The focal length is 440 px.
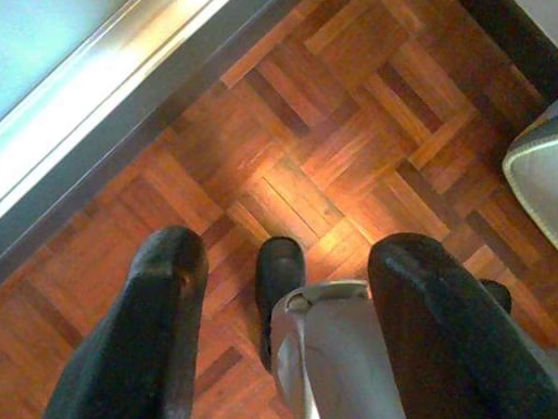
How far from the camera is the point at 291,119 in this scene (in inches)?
25.62

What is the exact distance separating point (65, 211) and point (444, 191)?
54.4 cm

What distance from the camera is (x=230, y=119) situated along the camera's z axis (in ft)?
2.11

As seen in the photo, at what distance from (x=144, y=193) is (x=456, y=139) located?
462 mm

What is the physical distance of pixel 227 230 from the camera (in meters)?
0.64

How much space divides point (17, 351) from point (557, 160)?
0.75 metres

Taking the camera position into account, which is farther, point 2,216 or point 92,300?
point 92,300

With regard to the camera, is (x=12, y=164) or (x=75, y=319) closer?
(x=12, y=164)

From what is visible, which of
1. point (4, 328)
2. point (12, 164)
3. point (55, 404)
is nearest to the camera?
point (55, 404)

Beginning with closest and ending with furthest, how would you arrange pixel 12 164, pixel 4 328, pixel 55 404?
pixel 55 404 < pixel 12 164 < pixel 4 328

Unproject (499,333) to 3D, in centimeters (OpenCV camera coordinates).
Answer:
(3.3, 1.8, 6.6)

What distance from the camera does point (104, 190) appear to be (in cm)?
62.4

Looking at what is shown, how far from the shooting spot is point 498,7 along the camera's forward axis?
63.7cm

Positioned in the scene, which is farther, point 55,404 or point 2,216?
point 2,216

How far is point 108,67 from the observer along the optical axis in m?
0.48

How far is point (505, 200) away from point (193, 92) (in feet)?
1.57

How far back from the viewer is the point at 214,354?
631 mm

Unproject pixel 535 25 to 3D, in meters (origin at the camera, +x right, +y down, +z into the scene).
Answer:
(0.343, -0.246, 0.616)

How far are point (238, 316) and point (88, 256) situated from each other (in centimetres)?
23.2

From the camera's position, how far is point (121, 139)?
1.851 ft

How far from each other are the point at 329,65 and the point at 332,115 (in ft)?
0.24

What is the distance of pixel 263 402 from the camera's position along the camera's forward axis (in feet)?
2.07

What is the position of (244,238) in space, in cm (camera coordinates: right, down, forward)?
(-5.0, 4.2, 64.1)
